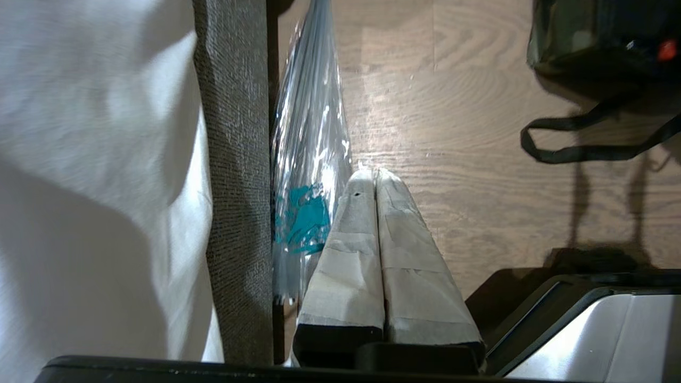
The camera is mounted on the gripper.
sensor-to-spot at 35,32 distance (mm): 137
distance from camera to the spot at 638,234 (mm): 546
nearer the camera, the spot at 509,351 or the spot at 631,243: spot at 509,351
